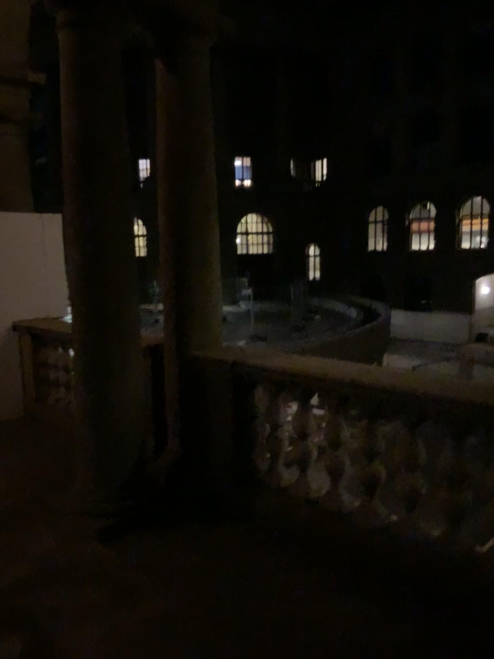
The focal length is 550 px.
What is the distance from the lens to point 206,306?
369 cm

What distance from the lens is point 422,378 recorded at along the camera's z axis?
8.34 feet

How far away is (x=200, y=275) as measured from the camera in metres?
3.66

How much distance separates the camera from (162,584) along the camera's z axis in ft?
8.84

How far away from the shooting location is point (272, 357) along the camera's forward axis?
3.25 metres

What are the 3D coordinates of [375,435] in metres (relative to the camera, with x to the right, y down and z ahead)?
(0.66, 0.57, 2.80)

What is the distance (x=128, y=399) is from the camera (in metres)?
3.36

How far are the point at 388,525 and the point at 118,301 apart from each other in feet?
6.23

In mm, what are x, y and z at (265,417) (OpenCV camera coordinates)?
(117, 581, 3385)

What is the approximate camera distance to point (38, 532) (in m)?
3.23

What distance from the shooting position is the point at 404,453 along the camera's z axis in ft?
8.87

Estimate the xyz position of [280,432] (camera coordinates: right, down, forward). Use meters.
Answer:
(0.20, 0.65, 3.24)

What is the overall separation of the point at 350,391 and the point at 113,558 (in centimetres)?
154

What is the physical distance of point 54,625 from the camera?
7.96 ft
